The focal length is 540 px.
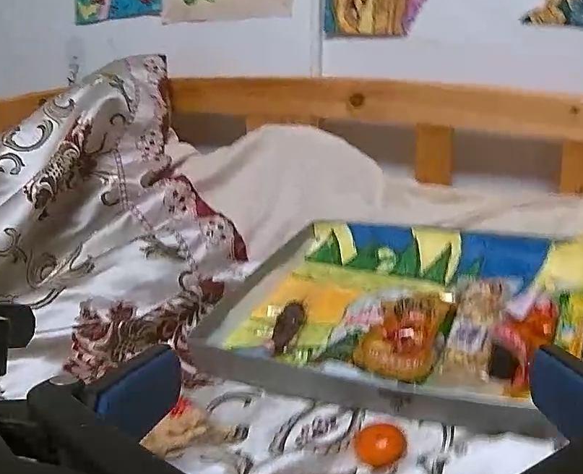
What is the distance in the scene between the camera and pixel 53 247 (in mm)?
596

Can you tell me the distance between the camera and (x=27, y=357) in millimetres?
401

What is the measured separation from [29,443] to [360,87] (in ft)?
2.21

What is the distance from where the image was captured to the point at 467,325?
402 mm

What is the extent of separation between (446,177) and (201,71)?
0.46 meters

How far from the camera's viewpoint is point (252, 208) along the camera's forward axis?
26.49 inches

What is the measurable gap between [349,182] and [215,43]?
1.219 feet

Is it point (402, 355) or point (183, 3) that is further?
point (183, 3)

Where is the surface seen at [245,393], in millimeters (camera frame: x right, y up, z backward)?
(-38, -124, -419)

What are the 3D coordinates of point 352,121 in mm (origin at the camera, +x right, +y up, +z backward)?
(81, 156, -723)

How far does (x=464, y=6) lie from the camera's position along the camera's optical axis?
658 mm

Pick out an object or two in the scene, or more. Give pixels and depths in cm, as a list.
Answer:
- tray [386, 388]: 35.7 cm
- beige packet [182, 431]: 35.7 cm

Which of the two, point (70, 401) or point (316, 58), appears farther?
point (316, 58)

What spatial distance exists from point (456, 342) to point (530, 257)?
182 mm

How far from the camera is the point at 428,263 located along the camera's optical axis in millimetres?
553

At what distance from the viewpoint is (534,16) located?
617 millimetres

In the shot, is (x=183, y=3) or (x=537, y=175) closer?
(x=537, y=175)

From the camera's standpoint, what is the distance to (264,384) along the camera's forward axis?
16.43 inches
